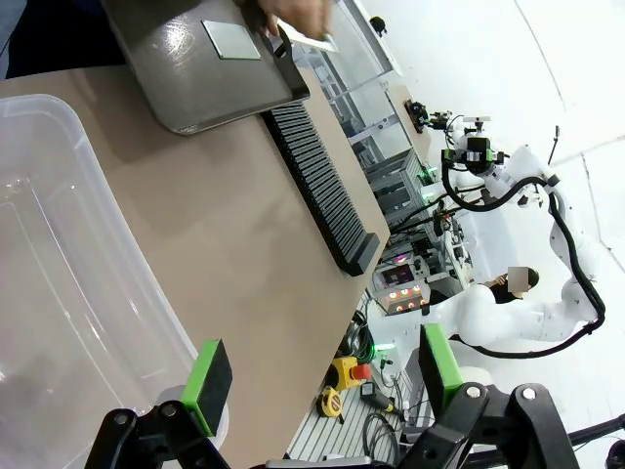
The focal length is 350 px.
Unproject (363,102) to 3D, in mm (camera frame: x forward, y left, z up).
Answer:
(3835, -593, 1580)

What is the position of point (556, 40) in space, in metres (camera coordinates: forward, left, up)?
(2.893, -2.794, 2.281)

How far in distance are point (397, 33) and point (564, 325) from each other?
152.82 inches

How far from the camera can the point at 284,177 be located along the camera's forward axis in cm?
69.3

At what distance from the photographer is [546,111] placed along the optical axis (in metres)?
3.323

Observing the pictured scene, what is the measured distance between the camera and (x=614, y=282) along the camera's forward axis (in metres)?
2.951

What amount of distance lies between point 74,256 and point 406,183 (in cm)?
235.3

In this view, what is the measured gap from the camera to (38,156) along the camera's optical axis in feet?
0.855

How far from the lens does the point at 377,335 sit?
1.013m

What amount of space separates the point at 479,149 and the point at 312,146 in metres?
0.397

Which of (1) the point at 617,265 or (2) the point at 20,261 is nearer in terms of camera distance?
(2) the point at 20,261

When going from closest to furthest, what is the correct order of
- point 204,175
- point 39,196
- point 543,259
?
point 39,196, point 204,175, point 543,259

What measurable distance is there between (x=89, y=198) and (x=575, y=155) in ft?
15.438

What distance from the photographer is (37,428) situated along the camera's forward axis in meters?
0.205

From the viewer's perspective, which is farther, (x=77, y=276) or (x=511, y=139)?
(x=511, y=139)

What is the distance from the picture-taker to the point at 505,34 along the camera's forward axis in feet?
10.234

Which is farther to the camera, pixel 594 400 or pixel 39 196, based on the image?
pixel 594 400

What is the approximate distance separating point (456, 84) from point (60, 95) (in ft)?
13.688

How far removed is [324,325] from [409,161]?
2.171 meters

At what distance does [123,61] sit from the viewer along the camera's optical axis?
0.422 metres

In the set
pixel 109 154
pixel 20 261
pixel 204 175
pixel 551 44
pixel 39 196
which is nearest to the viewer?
pixel 20 261

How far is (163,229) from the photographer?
409mm

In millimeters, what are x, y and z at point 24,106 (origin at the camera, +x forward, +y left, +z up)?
(199, 227, 106)
